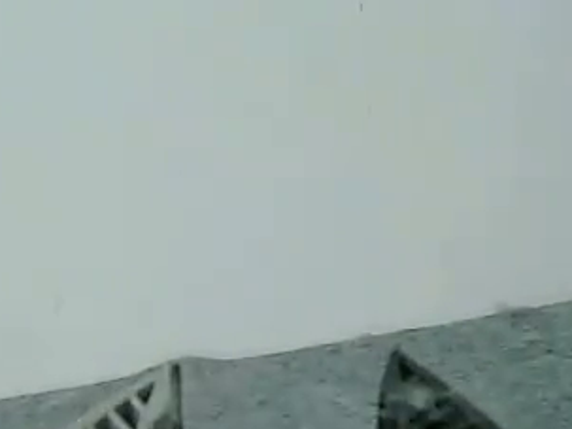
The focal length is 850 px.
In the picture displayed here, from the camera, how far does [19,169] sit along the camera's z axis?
1.492 feet

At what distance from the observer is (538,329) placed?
17.38 inches

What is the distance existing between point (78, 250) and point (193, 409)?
11.0 centimetres

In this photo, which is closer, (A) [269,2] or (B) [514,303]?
(A) [269,2]

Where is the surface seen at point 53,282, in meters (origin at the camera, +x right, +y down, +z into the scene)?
(-0.129, 0.038, 0.471)

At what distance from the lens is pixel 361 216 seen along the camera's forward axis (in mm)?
458

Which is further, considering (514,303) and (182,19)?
(514,303)

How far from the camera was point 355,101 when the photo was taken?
1.445 ft

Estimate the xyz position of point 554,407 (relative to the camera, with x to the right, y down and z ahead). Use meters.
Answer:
(0.118, 0.085, 0.376)

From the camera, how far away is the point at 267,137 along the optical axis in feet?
1.466

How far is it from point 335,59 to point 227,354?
0.174 m

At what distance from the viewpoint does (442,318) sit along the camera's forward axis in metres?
0.470

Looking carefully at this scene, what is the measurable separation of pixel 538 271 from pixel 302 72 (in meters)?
0.166

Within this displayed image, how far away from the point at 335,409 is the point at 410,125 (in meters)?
0.150

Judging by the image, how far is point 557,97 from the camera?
438mm

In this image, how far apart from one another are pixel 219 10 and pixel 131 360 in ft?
0.658

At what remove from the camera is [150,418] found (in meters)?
0.110

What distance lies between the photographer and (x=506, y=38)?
1.412 feet

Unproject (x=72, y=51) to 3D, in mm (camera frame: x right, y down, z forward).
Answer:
(-109, -83, 437)

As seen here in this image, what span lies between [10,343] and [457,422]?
1.357 feet
